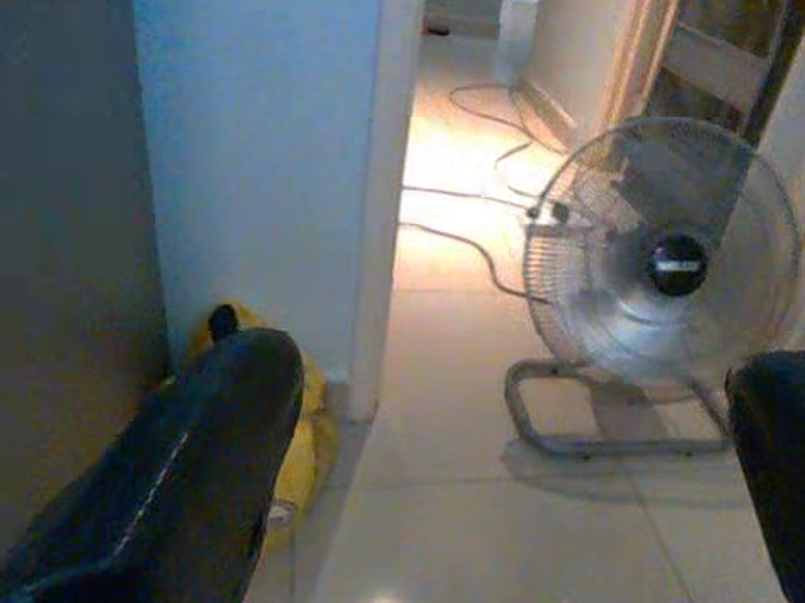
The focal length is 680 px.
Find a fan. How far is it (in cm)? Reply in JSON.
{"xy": [663, 236], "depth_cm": 107.9}
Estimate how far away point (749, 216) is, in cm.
108.7
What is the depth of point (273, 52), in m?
0.82
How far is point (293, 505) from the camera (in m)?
0.85
